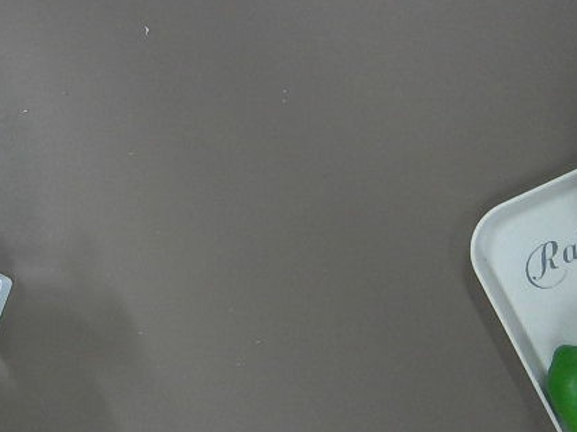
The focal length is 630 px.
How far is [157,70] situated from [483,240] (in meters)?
0.268

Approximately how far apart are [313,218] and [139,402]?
7.39 inches

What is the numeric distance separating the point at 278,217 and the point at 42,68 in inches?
8.99

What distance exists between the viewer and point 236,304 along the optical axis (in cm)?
46.0

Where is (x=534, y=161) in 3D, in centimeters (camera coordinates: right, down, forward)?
(16.3, -3.6, 43.7)

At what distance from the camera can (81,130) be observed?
0.488 m

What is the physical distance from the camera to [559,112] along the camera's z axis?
0.436 meters

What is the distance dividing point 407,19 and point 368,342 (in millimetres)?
228

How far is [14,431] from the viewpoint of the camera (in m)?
0.480

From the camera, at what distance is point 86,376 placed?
0.474 m

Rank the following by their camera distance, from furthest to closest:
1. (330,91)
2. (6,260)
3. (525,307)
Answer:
1. (6,260)
2. (330,91)
3. (525,307)

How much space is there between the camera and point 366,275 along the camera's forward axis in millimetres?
448

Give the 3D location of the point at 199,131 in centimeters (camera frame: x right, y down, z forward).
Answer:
(-6.7, -6.4, 47.3)

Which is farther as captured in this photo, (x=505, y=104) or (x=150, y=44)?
(x=150, y=44)

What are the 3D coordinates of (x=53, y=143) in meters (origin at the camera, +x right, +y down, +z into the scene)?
(-0.186, -0.058, 0.491)

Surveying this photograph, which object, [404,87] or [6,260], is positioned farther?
[6,260]

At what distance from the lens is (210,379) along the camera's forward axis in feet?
1.508

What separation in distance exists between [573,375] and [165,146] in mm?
311

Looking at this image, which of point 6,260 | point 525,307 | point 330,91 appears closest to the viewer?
point 525,307

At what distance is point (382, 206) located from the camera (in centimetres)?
45.0

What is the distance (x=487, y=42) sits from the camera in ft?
1.463

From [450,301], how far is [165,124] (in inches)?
9.55
